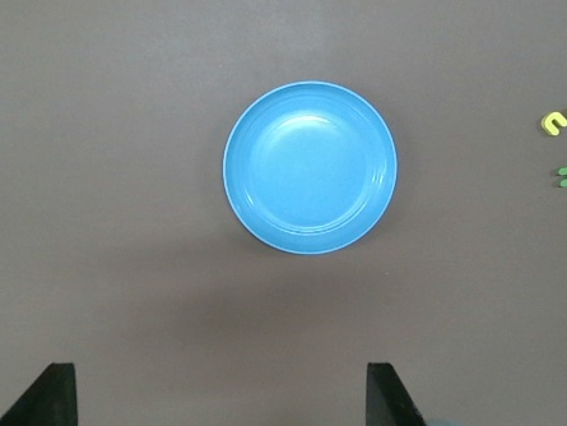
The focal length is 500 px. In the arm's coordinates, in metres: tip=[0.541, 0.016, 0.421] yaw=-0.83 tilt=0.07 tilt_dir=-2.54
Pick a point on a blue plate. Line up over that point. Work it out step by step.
Blue plate: at (310, 154)
Going straight down, the gripper lands at: (248, 184)
Gap right in the image ~ 0.073 m
Gap up in the image ~ 0.032 m
Image right, in the arm's axes = (cos(yaw), sin(yaw)) = (cos(-0.83), sin(-0.83)) = (0.675, -0.738)
Image up, in the arm's axes = (-sin(yaw), cos(yaw)) = (0.738, 0.675)
Move = gap right * image right + gap up * image up = 0.073 * (0.675, -0.738) + 0.032 * (0.738, 0.675) = (0.073, -0.032) m
Target = tip + move = (0.541, 0.016) + (0.073, -0.032) = (0.614, -0.016) m
Distance to move = sqrt(0.073**2 + (-0.032)**2) = 0.080 m
Lined up to begin with (within 0.02 m)? 0.080 >= 0.02, so no
